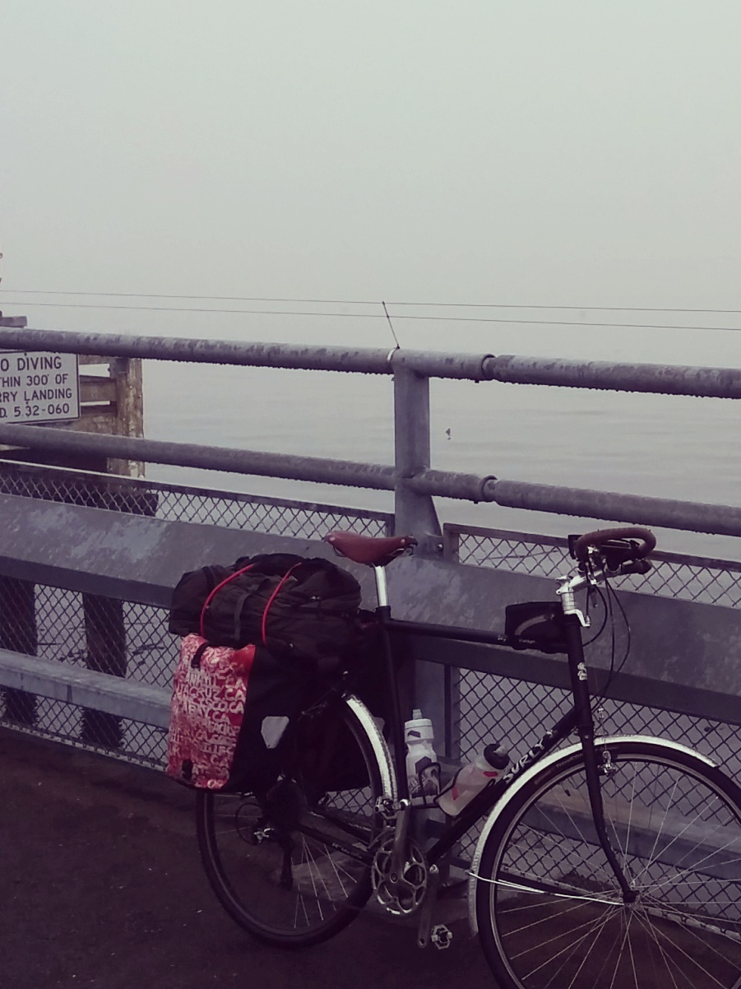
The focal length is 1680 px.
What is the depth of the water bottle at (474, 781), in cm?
433.2
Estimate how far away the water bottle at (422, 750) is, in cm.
446.9
